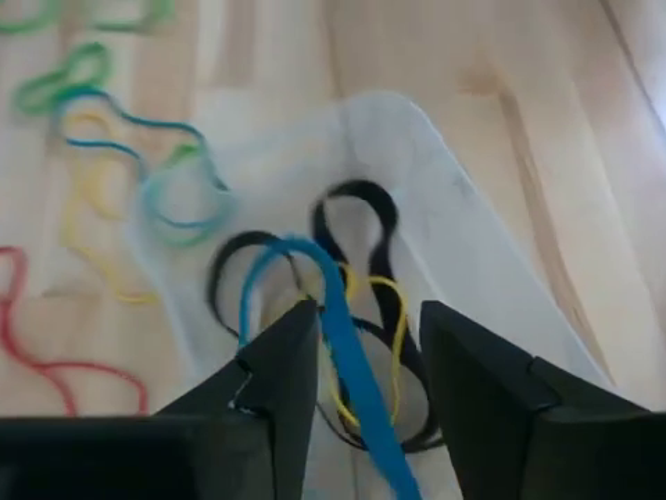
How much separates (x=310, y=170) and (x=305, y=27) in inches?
4.86

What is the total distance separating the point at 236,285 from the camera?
24.9cm

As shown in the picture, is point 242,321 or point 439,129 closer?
point 242,321

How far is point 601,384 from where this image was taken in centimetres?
23.4

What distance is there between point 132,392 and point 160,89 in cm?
19.8

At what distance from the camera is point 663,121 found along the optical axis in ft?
0.980

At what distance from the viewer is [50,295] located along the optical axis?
0.252m

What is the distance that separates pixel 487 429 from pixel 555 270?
0.212 m

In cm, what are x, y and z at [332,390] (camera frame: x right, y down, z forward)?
(0.0, 7.0, 22.5)

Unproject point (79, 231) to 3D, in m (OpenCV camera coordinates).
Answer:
(-0.150, -0.011, 0.267)

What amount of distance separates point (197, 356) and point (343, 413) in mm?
82

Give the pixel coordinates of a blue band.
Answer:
[332, 297]

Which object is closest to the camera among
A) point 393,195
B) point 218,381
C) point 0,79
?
point 218,381

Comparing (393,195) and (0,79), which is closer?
(393,195)

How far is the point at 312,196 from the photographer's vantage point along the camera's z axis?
0.276m

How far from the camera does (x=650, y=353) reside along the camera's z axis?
0.788ft

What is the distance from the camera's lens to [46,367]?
0.777 feet

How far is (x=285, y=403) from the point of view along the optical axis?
0.209ft
